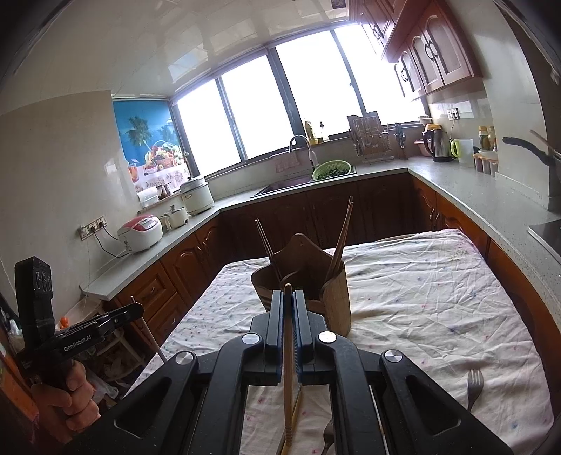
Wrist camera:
closer to camera (the rice cooker at (140, 233) vs the slatted wooden utensil holder at (337, 298))	slatted wooden utensil holder
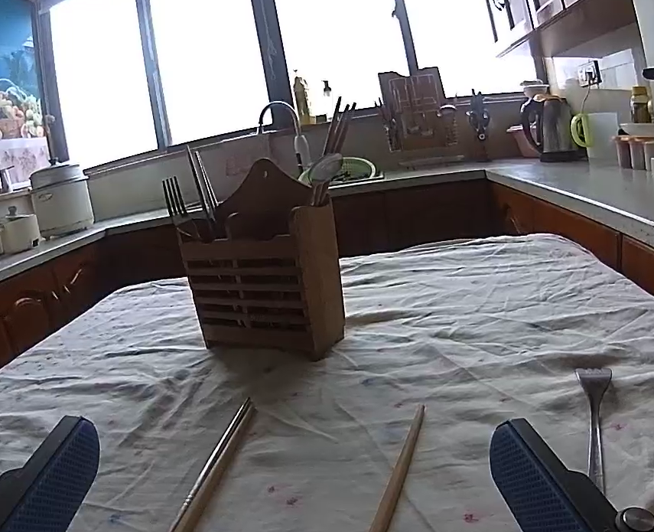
closer to camera (the surface at (566, 275) vs the metal fork at (593, 416))	metal fork at (593, 416)
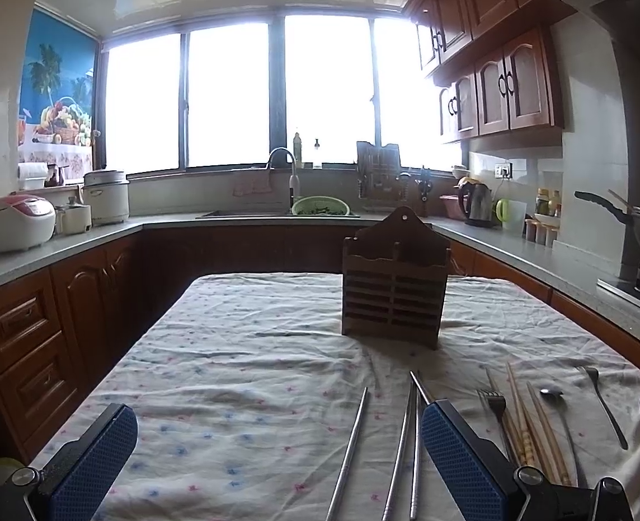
closer to camera (the surface at (26, 358) vs the slatted wooden utensil holder at (395, 284))	slatted wooden utensil holder at (395, 284)
